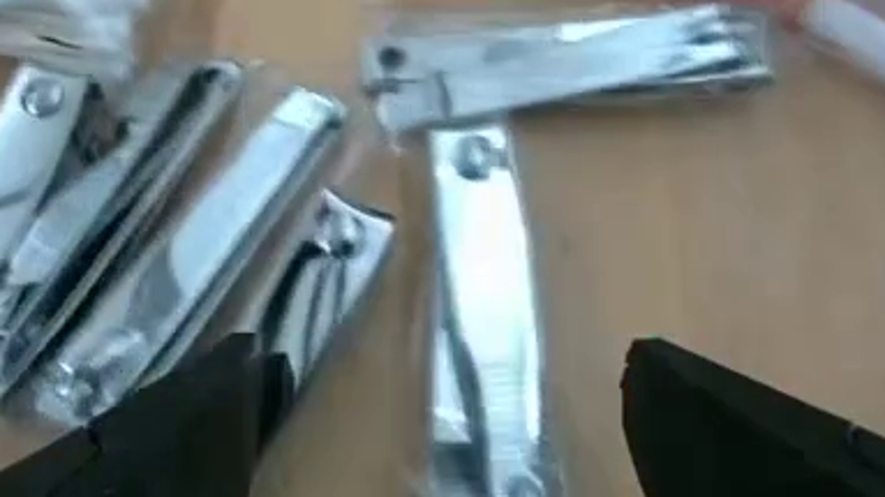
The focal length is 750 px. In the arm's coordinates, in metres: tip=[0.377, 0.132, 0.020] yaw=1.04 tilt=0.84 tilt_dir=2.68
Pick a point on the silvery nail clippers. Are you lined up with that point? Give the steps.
Silvery nail clippers: pixel (481, 345)
Going straight down, the gripper lands at: (435, 393)
Offset right in the image ≈ 0.008 m
Offset up in the image ≈ 0.008 m
Image right, in the arm's axes = (cos(yaw), sin(yaw)) = (cos(1.04), sin(1.04)) = (0.506, 0.862)
Image up, in the arm's axes = (-sin(yaw), cos(yaw)) = (-0.862, 0.506)
Move = offset right × image right + offset up × image up = 0.008 × (0.506, 0.862) + 0.008 × (-0.862, 0.506) = (-0.003, 0.011) m
New position = tip + move = (0.377, 0.132) + (-0.003, 0.011) = (0.374, 0.143) m
Distance to move = √((-0.003)² + 0.011²) = 0.011 m
Lined up (within 0.02 m)? 0.011 < 0.02, so yes
